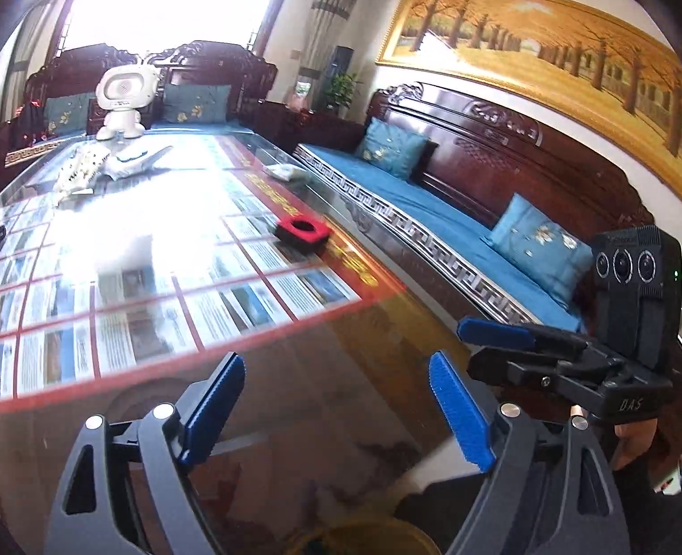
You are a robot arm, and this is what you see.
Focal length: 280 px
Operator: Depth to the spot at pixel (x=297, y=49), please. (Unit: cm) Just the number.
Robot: 179.2
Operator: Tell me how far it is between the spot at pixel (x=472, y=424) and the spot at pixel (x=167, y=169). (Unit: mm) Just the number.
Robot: 712
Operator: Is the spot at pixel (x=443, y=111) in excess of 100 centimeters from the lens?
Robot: Yes
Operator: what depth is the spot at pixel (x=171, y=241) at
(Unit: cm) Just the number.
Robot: 32.5
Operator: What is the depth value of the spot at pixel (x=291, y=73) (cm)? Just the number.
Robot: 193.3
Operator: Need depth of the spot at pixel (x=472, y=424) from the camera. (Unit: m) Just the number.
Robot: 0.073
